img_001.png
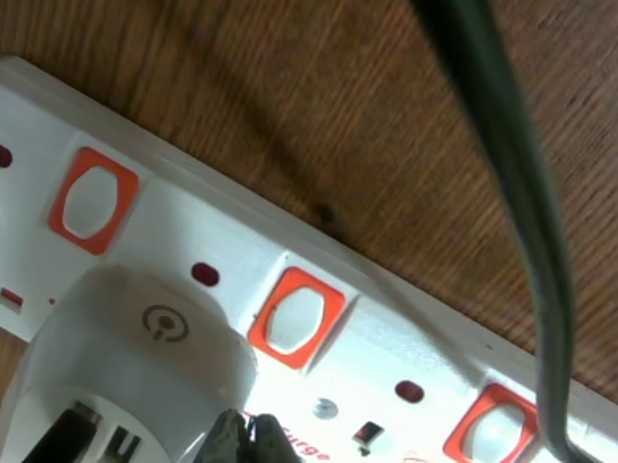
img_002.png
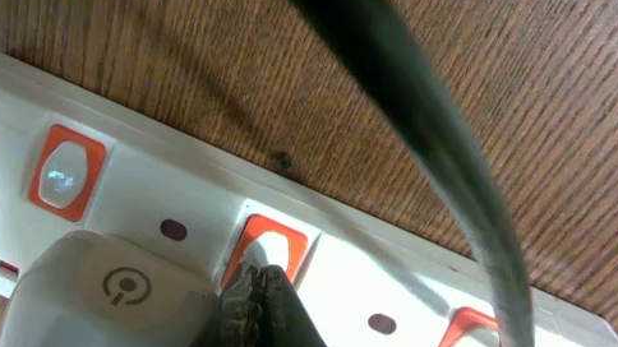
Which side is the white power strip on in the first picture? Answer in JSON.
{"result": "left"}
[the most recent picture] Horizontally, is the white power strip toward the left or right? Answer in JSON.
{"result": "left"}
